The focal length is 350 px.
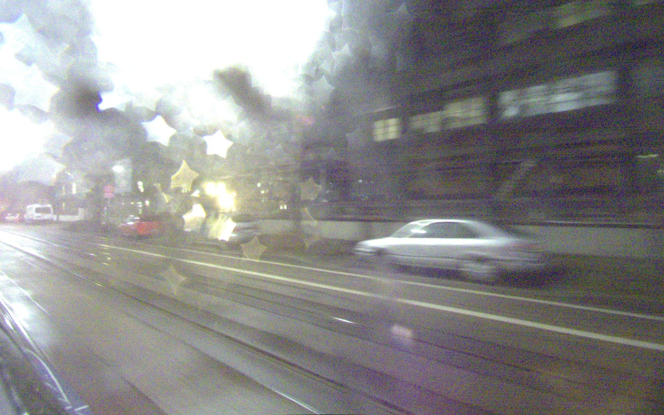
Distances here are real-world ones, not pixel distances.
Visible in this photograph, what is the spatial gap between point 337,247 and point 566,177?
13823mm

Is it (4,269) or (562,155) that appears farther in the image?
(562,155)

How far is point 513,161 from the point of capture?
17986 millimetres

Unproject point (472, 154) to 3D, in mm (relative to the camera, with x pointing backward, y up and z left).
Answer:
(-21086, 3054, -8919)

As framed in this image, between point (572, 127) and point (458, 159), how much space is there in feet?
19.8

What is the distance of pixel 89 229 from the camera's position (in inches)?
1070

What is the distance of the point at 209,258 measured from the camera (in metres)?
12.0

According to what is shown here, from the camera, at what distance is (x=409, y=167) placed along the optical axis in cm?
2404

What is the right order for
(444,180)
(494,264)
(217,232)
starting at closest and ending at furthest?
(494,264) < (217,232) < (444,180)

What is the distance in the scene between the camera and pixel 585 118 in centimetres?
1736

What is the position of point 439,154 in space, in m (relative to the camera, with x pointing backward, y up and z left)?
(-22.42, 3.26, -7.33)

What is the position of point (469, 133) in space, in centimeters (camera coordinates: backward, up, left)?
(-2055, 423, -849)

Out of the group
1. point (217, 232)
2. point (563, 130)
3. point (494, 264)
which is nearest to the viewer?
point (494, 264)

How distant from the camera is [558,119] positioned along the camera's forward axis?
57.8 ft

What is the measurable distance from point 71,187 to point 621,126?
88169 millimetres

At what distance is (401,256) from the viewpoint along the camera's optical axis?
8.82m

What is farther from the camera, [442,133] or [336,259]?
[442,133]

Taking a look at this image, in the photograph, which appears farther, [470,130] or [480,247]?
[470,130]

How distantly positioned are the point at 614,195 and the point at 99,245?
938 inches

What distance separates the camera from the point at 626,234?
9.50 meters

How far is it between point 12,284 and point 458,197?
68.6 ft

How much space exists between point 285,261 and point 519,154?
15441 mm

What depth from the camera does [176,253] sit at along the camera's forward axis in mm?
13426
